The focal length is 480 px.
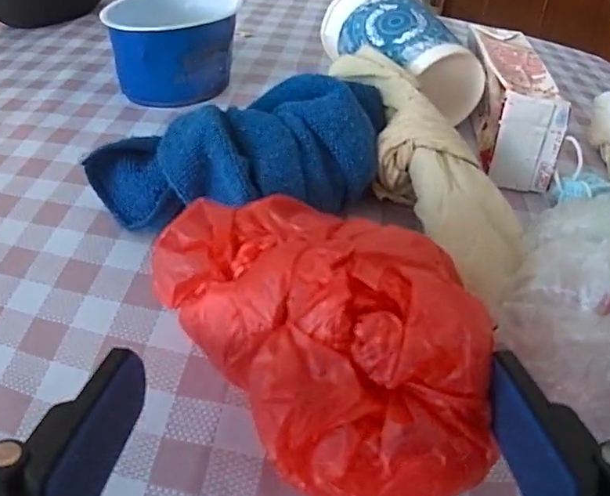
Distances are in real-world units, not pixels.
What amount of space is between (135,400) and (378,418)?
5.7 centimetres

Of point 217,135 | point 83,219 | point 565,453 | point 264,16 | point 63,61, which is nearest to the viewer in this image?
point 565,453

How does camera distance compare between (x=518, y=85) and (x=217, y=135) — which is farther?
(x=518, y=85)

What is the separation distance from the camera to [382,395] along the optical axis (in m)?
0.10

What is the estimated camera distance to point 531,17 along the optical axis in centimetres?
133.9

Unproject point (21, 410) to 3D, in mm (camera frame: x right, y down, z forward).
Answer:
(-85, 50, 121)

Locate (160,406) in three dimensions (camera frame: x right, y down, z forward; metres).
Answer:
(-0.042, 0.046, 0.130)

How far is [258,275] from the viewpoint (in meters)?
0.11

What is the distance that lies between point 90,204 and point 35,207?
0.03 meters

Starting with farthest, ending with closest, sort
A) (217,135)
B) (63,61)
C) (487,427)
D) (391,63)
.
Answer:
(63,61) → (391,63) → (217,135) → (487,427)

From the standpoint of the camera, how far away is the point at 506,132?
7.89 inches

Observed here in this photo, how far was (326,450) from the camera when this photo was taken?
96 millimetres

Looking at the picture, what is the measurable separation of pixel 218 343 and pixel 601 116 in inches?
10.36

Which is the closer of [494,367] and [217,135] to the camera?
[494,367]

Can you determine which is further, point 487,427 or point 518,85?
point 518,85

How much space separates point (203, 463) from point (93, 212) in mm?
117

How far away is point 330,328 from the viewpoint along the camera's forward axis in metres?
0.10

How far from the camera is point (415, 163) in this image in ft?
0.57

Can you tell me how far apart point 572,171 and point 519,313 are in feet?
0.53

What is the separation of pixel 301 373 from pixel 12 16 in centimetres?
41.1

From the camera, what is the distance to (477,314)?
105 mm

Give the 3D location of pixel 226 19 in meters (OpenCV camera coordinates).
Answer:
(-0.042, -0.122, 0.234)

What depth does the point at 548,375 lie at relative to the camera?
0.12m
